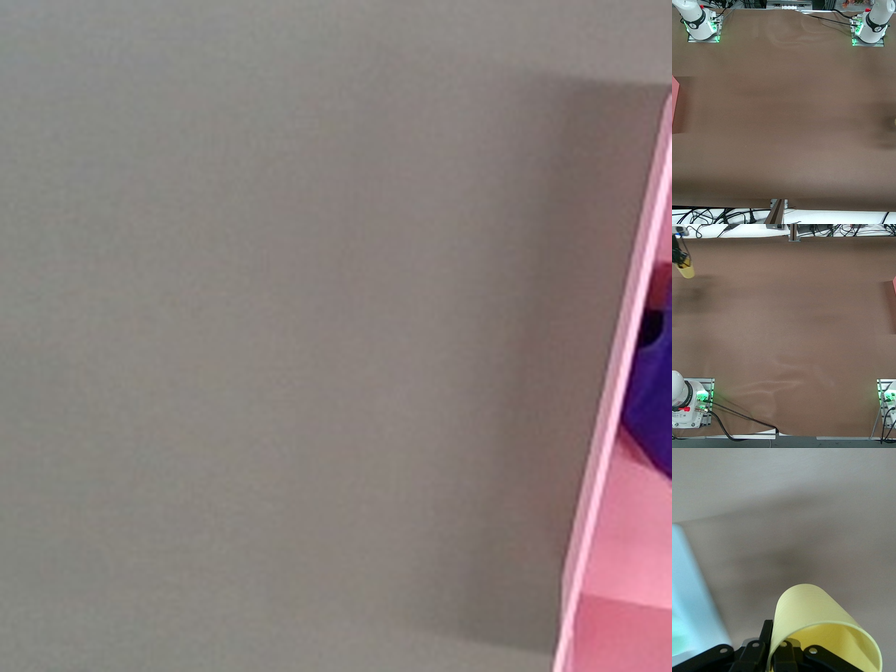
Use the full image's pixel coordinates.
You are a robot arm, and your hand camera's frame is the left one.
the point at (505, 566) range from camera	66.3 cm
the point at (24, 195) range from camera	64.8 cm
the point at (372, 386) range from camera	64.7 cm
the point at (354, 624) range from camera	68.5 cm
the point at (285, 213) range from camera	63.0 cm
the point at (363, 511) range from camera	66.6 cm
